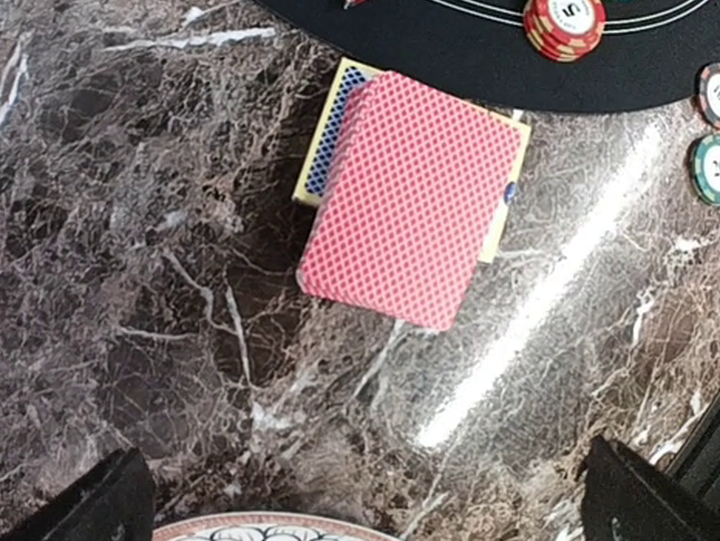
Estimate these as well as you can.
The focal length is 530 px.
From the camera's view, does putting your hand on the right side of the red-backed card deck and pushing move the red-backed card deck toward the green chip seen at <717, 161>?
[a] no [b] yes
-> [a]
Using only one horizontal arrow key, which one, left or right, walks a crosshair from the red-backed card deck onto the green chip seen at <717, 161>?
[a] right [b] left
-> [a]
